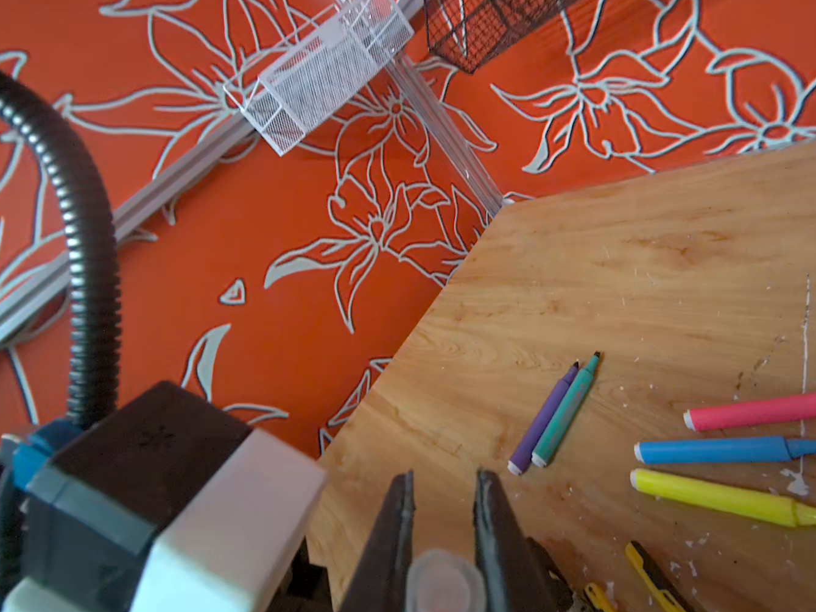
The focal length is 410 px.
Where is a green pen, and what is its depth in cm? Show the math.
Position in the image: (553, 433)
Edge pixels: (536, 465), (598, 352)
Size in the image = √((598 − 536)² + (465 − 352)²) = 129 px
Real size ≈ 12.4 cm
Distance = focal length × real size / size in the image = 410 × 12.4 / 129 = 39.4 cm
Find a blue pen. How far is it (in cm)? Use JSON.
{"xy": [740, 448], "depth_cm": 28.2}
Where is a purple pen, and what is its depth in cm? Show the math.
Position in the image: (521, 458)
Edge pixels: (512, 473), (578, 367)
Size in the image = √((578 − 512)² + (473 − 367)²) = 125 px
Real size ≈ 12.0 cm
Distance = focal length × real size / size in the image = 410 × 12.0 / 125 = 39.4 cm
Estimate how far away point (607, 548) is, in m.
0.302
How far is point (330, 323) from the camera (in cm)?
71.7
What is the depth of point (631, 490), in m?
0.320
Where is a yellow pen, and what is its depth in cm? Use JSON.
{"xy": [765, 506], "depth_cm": 25.3}
